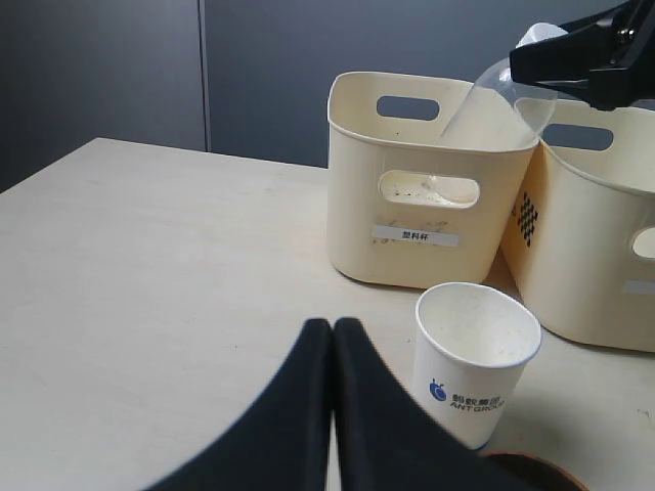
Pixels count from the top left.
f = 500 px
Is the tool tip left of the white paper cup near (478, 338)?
Yes.
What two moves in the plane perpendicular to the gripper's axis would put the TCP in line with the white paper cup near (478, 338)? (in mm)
Right: 106mm, then down: 129mm.
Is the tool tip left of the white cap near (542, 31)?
Yes.
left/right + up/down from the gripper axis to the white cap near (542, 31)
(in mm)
Right: 146mm, then up: 73mm.
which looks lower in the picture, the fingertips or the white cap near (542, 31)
The fingertips.
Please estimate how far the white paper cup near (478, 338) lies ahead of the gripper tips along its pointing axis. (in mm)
204mm.
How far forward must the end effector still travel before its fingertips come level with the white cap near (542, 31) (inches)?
11in.
